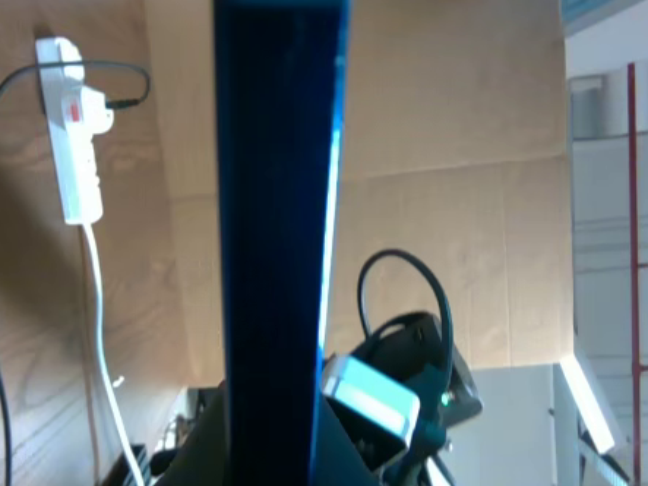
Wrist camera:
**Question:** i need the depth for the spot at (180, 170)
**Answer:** Depth: 958mm.

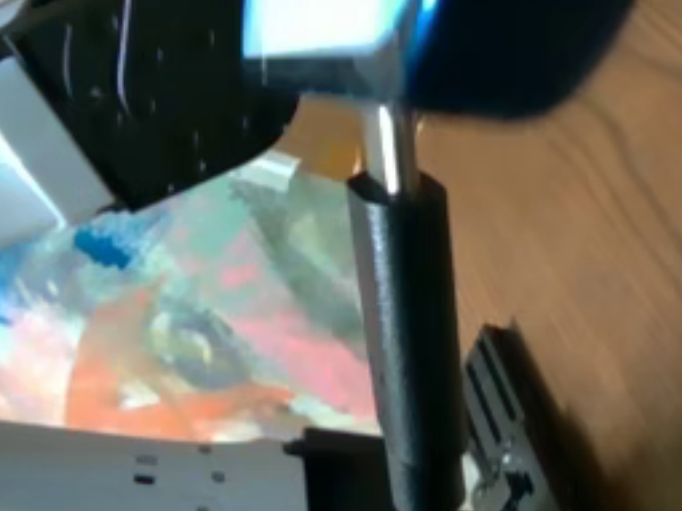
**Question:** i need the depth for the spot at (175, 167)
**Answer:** Depth: 233mm.

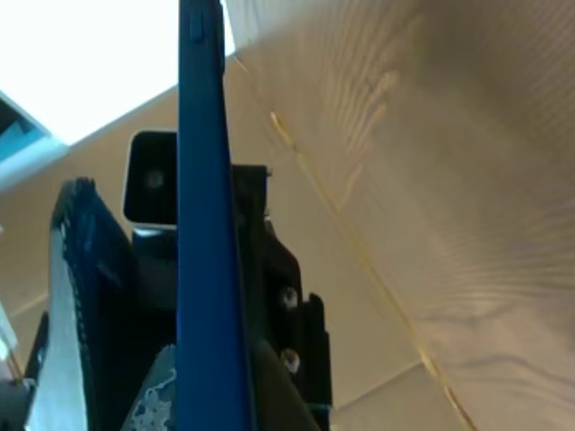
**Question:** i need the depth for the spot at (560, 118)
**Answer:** Depth: 272mm.

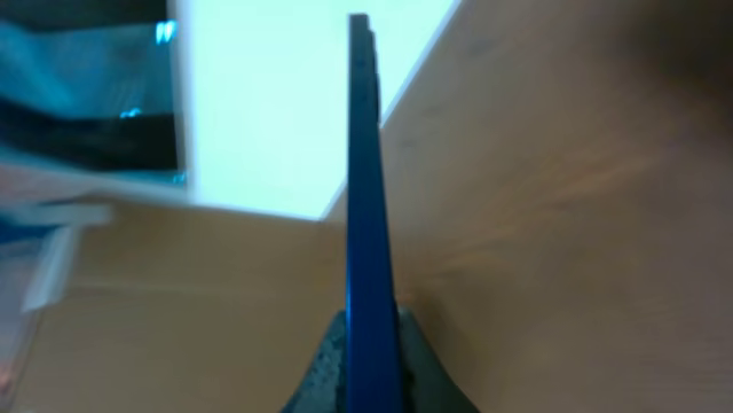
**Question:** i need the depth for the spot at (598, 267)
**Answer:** Depth: 264mm.

